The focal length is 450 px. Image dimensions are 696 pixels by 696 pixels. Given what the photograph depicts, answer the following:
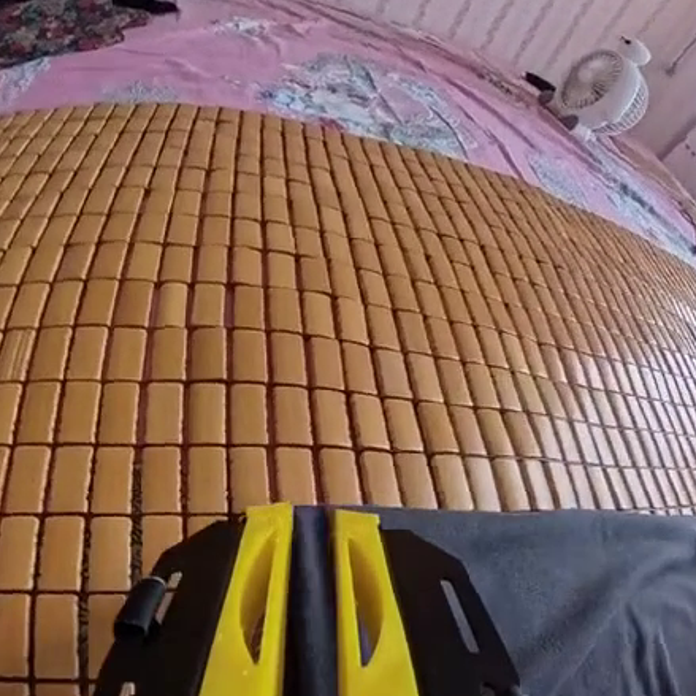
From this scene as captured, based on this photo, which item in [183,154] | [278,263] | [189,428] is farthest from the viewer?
[183,154]

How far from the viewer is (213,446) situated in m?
0.226

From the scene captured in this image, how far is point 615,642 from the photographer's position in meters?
0.214

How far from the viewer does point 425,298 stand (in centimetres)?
36.0

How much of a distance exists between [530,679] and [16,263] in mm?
421

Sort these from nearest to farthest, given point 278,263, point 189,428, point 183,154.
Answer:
point 189,428, point 278,263, point 183,154

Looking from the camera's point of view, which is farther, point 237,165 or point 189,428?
point 237,165

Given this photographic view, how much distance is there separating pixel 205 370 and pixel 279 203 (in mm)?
189

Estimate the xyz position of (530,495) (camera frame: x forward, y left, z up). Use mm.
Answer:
(273, -123, -91)

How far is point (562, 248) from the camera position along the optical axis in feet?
1.711

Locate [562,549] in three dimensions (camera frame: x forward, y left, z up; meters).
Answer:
(0.247, -0.141, -0.119)

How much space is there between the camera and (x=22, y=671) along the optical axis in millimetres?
123

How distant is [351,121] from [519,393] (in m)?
0.427

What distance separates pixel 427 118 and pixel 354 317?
1.662 ft

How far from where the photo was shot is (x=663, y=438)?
1.225ft

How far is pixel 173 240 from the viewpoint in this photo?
316 mm

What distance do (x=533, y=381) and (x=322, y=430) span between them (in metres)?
0.189

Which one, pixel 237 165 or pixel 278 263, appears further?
pixel 237 165

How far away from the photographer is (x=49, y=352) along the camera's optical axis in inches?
9.14

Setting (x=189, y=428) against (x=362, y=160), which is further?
(x=362, y=160)

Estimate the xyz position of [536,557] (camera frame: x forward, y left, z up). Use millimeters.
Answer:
(237, -118, -119)

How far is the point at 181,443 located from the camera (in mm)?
221

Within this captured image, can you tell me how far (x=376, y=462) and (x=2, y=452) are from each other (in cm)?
20.8
